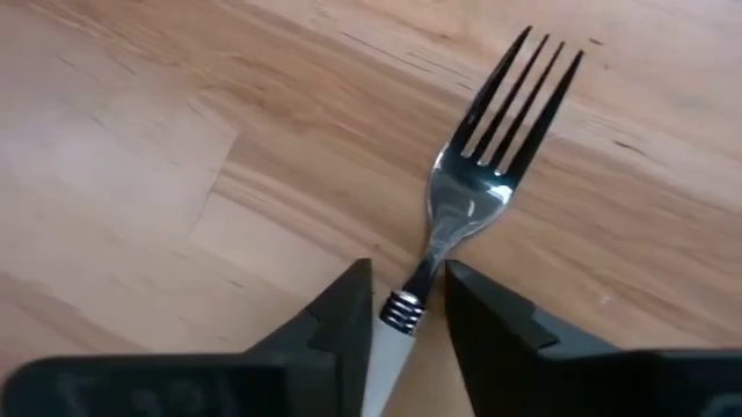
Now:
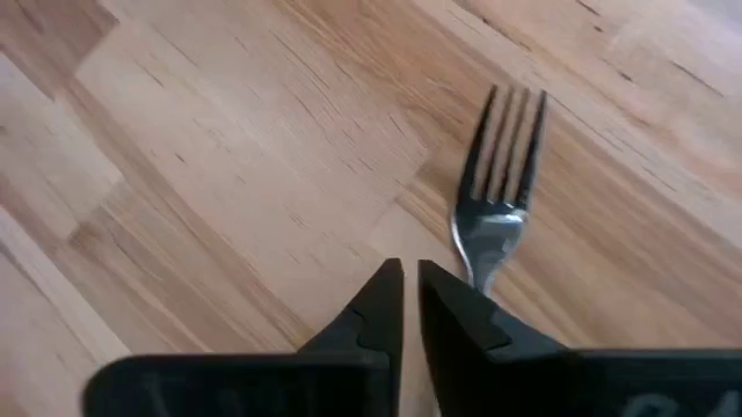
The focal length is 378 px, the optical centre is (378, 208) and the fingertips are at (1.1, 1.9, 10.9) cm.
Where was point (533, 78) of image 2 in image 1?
[321, 20]
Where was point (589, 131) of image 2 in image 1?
[393, 60]
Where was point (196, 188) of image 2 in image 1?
out of view
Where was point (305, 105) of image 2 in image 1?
[91, 115]
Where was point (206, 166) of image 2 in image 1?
out of view
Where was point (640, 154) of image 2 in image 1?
[451, 71]
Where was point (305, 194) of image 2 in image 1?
[113, 211]
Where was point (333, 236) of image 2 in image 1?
[155, 247]
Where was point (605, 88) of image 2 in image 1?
[398, 12]
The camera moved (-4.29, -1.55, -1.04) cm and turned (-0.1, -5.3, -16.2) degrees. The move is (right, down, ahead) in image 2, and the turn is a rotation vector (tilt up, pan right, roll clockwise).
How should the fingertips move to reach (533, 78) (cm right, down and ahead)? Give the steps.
Match in image 1: (321, 20)
Lens distortion: small
Without the rotation = (321, 20) rotated by (0.1, 5.3, 16.2) degrees = (410, 16)
Shift in x = 410 − 533 = -123 px
Pixels from centre = 410 − 378 = 32 px
Depth = (focal length × move right − pixels from centre × move ahead) ÷ shift = (378 × (-4.29) − 32 × (-1.04)) ÷ (-123) = (-1621.62 − (-33.28)) ÷ (-123) = -1588.34 ÷ (-123) = 12.9 cm
Right of the camera = (x − centre x) × depth ÷ focal length = (533 − 378) × 12.9 ÷ 378 = 5.3 cm
Down from the camera = (y − centre y) × depth ÷ focal length = (78 − 208) × 12.9 ÷ 378 = -4.4 cm
Offset = (right, down, depth) − fingertips = (5.3, -4.4, 12.9) − (1.1, 1.9, 10.9) = (4.2, -6.3, 2.0) cm
If I closed now, would that point be between the fingertips? no
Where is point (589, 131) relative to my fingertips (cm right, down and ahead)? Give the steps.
Match in image 1: (393, 60)
Lens distortion: small
Without the rotation = (393, 60) rotated by (0.1, 5.3, 16.2) degrees = (469, 72)
Shift in x = 469 − 589 = -120 px
Pixels from centre = 469 − 378 = 91 px
Depth = (focal length × move right − pixels from centre × move ahead) ÷ shift = (378 × (-4.29) − 91 × (-1.04)) ÷ (-120) = (-1621.62 − (-94.64)) ÷ (-120) = -1526.98 ÷ (-120) = 12.7 cm
Right of the camera = (x − centre x) × depth ÷ focal length = (589 − 378) × 12.7 ÷ 378 = 7.1 cm
Down from the camera = (y − centre y) × depth ÷ focal length = (131 − 208) × 12.7 ÷ 378 = -2.6 cm
Offset = (right, down, depth) − fingertips = (7.1, -2.6, 12.7) − (1.1, 1.9, 10.9) = (6.0, -4.5, 1.8) cm
If I closed now, would that point be between the fingertips? no
